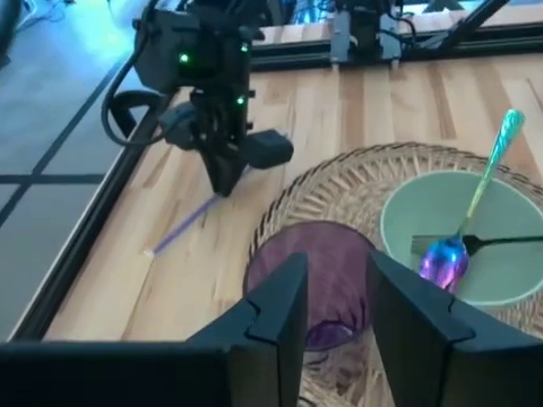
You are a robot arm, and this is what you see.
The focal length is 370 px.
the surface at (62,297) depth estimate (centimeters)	47.5
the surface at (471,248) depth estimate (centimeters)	35.6
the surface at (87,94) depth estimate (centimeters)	291.1
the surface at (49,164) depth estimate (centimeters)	238.5
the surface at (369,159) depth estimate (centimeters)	52.3
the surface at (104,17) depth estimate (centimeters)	397.7
